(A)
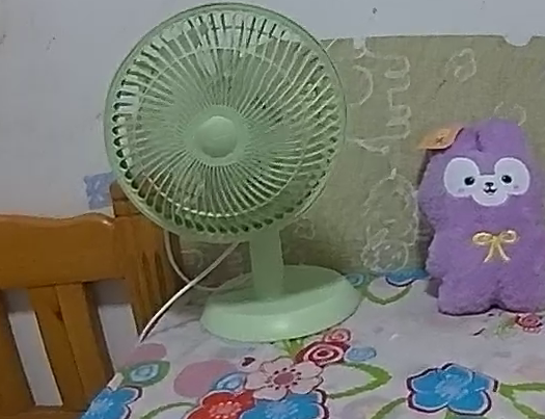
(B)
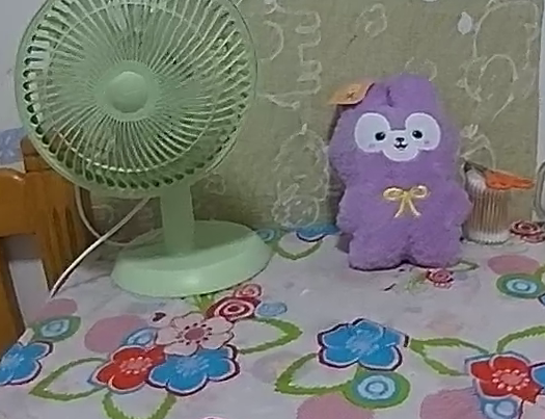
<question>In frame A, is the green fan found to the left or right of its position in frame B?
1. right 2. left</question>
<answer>1</answer>
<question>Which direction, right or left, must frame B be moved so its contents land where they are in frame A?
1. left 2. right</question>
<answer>2</answer>
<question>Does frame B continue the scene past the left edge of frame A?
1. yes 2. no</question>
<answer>2</answer>
